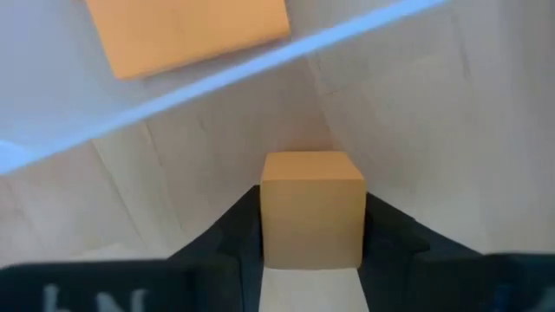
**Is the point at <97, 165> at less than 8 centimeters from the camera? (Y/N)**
N

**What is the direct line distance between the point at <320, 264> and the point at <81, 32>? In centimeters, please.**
12.3

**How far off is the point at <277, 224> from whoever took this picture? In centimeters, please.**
8.3

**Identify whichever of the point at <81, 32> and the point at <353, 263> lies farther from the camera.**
point at <81, 32>

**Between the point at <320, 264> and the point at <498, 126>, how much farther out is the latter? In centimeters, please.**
2.0

